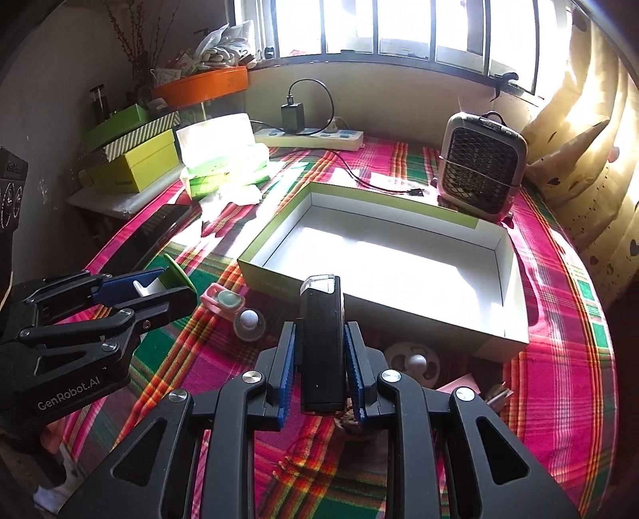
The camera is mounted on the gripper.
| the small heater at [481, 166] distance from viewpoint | 0.24 m |
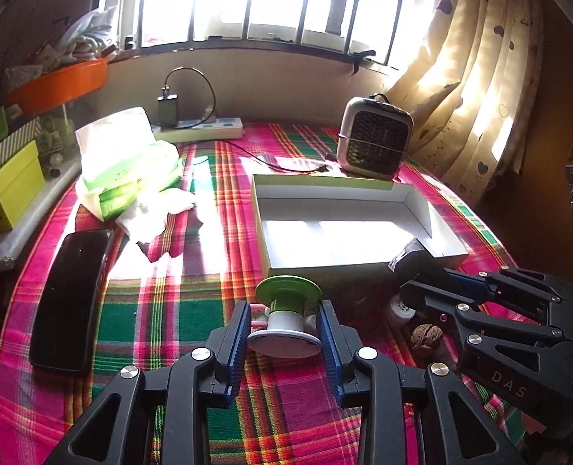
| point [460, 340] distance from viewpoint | 0.09 m |
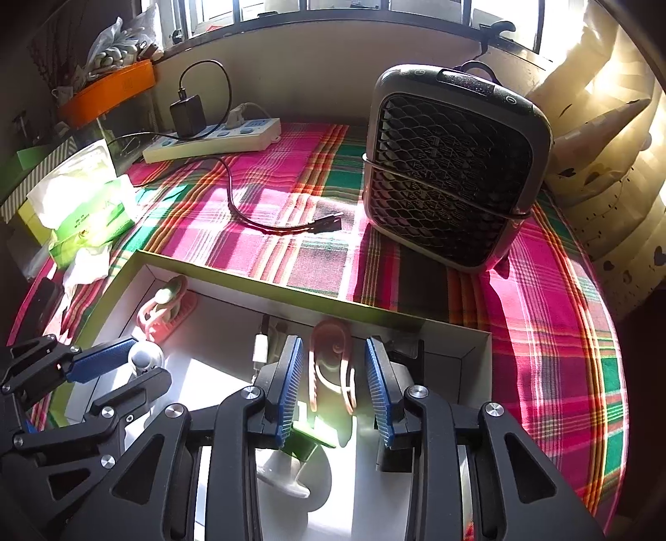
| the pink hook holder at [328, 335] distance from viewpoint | 0.13 m |
